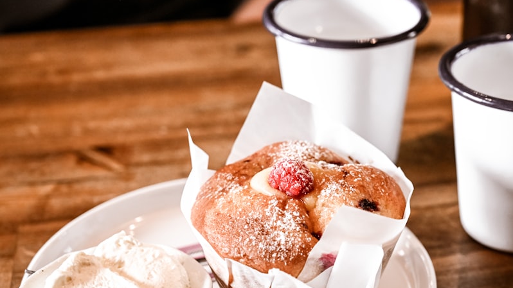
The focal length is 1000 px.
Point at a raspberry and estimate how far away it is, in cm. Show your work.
Pixel: (291, 177)
Opposite edges: (270, 170), (312, 185)
Span in pixels = √((312 - 270)² + (185 - 170)²) = 45 px
Physical span ≈ 2.0 cm
Distance = focal length × physical span / span in pixels = 1000 × 2.0 / 45 = 44.4 cm
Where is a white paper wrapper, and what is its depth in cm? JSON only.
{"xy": [339, 237], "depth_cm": 42.6}
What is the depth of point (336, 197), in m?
0.448
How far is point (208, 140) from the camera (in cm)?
62.1
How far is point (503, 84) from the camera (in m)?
0.532
